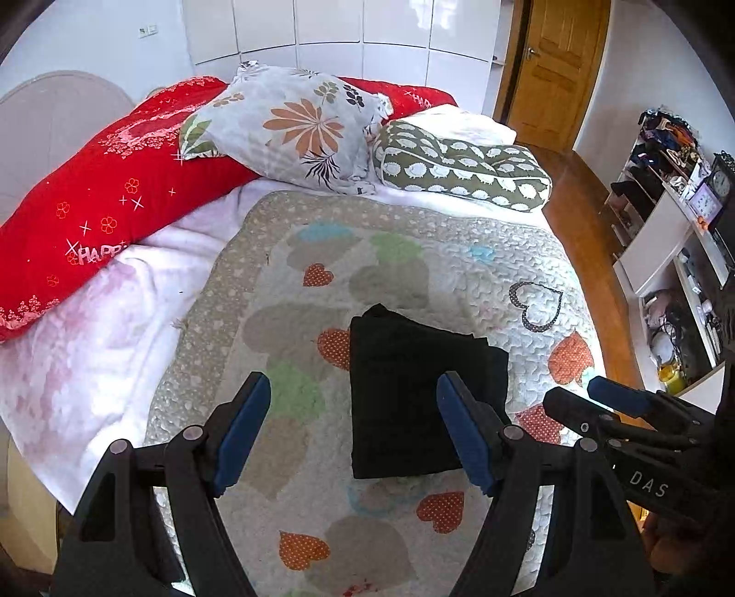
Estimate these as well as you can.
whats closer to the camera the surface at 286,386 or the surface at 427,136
the surface at 286,386
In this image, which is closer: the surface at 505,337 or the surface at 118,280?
the surface at 505,337
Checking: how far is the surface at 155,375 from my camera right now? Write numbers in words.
thirty-four centimetres
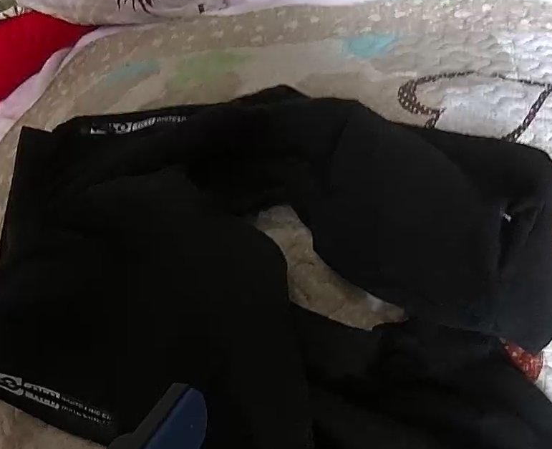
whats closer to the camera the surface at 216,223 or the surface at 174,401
the surface at 174,401
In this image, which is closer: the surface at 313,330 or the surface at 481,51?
the surface at 313,330
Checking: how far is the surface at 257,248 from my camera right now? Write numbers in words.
twenty-three centimetres
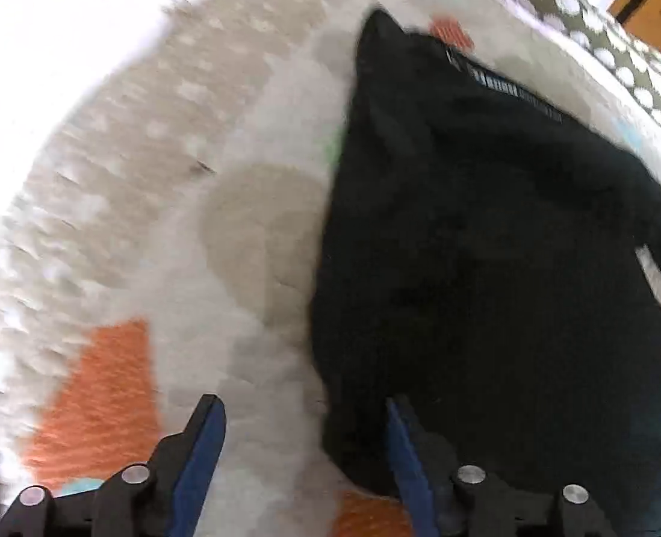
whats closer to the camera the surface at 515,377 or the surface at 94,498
the surface at 94,498
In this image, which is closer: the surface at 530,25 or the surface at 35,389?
the surface at 35,389
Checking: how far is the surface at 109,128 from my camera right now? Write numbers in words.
fifteen centimetres
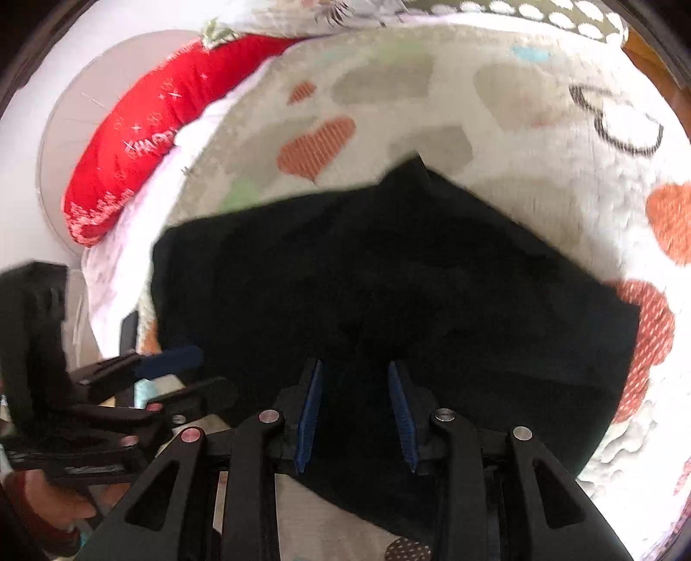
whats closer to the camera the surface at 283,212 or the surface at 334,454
the surface at 334,454
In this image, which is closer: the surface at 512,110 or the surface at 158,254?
the surface at 512,110
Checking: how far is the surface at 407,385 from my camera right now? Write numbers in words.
ten centimetres
